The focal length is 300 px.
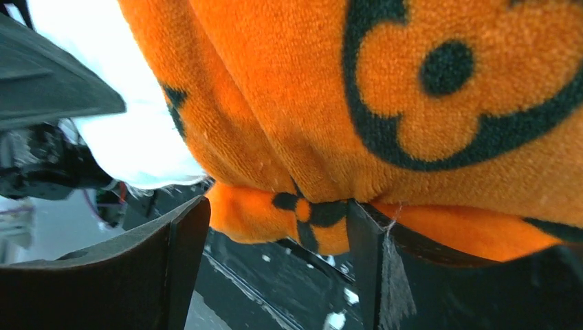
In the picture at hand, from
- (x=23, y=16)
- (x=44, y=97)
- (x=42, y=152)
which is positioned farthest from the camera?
(x=42, y=152)

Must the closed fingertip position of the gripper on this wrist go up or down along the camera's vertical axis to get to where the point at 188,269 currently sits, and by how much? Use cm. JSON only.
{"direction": "down", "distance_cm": 2.3}

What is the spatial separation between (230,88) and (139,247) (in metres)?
0.062

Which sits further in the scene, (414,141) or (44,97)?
(44,97)

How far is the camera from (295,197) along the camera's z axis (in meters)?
0.147

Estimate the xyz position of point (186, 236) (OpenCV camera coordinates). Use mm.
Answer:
(-41, 27, 116)

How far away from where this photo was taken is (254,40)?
93 mm

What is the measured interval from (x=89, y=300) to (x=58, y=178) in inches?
14.29

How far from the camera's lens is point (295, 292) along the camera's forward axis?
285 mm

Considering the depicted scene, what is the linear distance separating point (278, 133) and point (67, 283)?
0.248 ft

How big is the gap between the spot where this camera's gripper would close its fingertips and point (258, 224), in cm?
2.1

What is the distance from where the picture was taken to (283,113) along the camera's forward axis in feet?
0.343

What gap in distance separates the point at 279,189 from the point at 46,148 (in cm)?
33.1

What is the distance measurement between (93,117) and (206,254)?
21.9 centimetres

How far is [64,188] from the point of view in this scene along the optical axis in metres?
0.355

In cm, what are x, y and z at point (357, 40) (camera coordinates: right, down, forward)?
(1.8, -3.6, 8.2)

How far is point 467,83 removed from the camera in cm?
7.8

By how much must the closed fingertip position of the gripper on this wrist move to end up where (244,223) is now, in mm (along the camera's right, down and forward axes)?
(-18, 13, 15)

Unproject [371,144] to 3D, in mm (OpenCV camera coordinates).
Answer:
(27, -8, 100)

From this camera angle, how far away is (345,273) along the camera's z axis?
10.21 inches

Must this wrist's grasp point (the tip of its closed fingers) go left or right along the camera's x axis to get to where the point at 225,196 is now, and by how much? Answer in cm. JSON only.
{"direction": "left", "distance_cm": 2.9}

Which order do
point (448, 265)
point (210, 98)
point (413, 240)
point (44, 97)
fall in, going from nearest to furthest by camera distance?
point (448, 265) → point (413, 240) → point (210, 98) → point (44, 97)

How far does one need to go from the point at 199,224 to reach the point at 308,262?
170mm

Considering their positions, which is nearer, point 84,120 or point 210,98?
point 210,98

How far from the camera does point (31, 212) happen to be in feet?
2.012

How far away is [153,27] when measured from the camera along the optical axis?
0.318 ft

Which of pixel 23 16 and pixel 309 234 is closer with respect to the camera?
pixel 309 234
